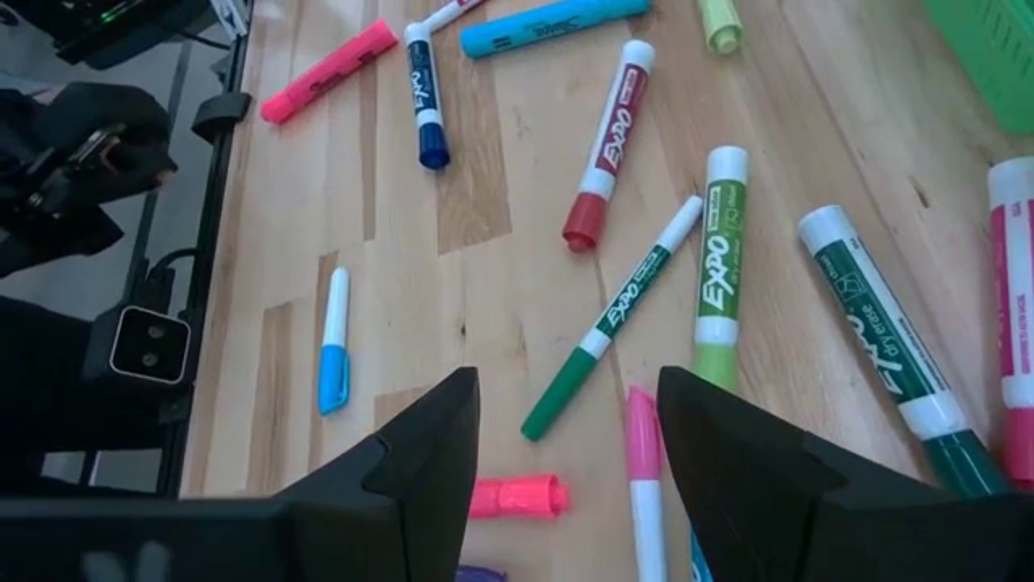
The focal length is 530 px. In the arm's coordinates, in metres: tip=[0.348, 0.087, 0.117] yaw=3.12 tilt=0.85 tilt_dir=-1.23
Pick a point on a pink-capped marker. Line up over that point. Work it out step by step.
Pink-capped marker: at (640, 427)
Spot straight below the gripper: (657, 456)
Error right in the image ~ -0.005 m
Error up in the image ~ 0.011 m
Image right, in the arm's axes = (cos(yaw), sin(yaw)) = (cos(3.12), sin(3.12)) = (-1.000, 0.022)
Image up, in the arm's axes = (-sin(yaw), cos(yaw)) = (-0.022, -1.000)
Move = error right * image right + error up * image up = -0.005 * (-1.000, 0.022) + 0.011 * (-0.022, -1.000) = (0.005, -0.011) m
Goal = tip + move = (0.348, 0.087) + (0.005, -0.011) = (0.353, 0.076) m
Length of the move = sqrt(0.005**2 + (-0.011)**2) = 0.012 m
Lined up before moving (within 0.02 m)? 0.012 < 0.02, so yes
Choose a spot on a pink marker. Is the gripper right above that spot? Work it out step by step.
Pink marker: at (375, 39)
Spot straight below the gripper: (657, 456)
Error right in the image ~ -0.167 m
Error up in the image ~ 0.292 m
Image right, in the arm's axes = (cos(yaw), sin(yaw)) = (cos(3.12), sin(3.12)) = (-1.000, 0.022)
Image up, in the arm's axes = (-sin(yaw), cos(yaw)) = (-0.022, -1.000)
Move = error right * image right + error up * image up = -0.167 * (-1.000, 0.022) + 0.292 * (-0.022, -1.000) = (0.161, -0.296) m
Goal = tip + move = (0.348, 0.087) + (0.161, -0.296) = (0.509, -0.209) m
Length of the move = sqrt(0.161**2 + (-0.296)**2) = 0.337 m
Lined up (within 0.02 m)? 0.337 >= 0.02, so no
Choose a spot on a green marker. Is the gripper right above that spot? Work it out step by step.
Green marker: at (593, 345)
Spot straight below the gripper: (657, 456)
Error right in the image ~ -0.023 m
Error up in the image ~ 0.049 m
Image right, in the arm's axes = (cos(yaw), sin(yaw)) = (cos(3.12), sin(3.12)) = (-1.000, 0.022)
Image up, in the arm's axes = (-sin(yaw), cos(yaw)) = (-0.022, -1.000)
Move = error right * image right + error up * image up = -0.023 * (-1.000, 0.022) + 0.049 * (-0.022, -1.000) = (0.022, -0.050) m
Goal = tip + move = (0.348, 0.087) + (0.022, -0.050) = (0.370, 0.037) m
Length of the move = sqrt(0.022**2 + (-0.050)**2) = 0.055 m
Lined up (within 0.02 m)? 0.055 >= 0.02, so no
